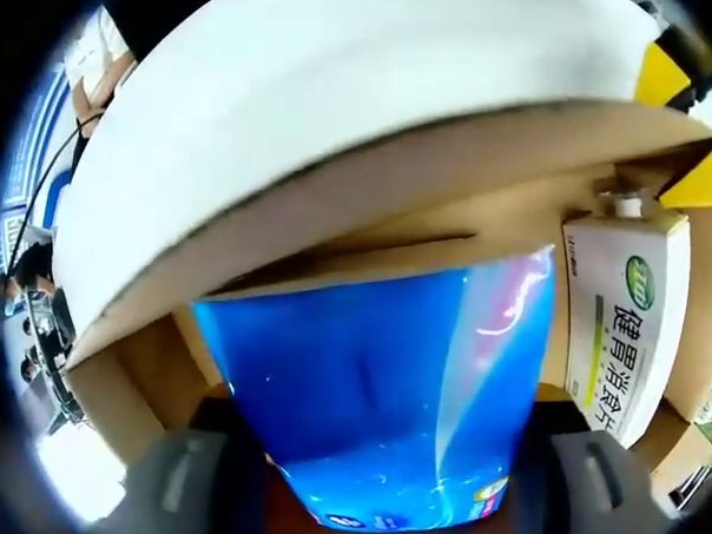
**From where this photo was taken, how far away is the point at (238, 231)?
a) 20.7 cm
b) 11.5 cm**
b

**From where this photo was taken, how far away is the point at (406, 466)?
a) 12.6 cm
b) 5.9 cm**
b

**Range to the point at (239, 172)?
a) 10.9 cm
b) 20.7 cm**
a

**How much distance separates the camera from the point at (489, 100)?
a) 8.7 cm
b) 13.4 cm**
a

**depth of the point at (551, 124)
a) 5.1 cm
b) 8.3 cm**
b

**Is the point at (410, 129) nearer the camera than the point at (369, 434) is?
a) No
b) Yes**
a

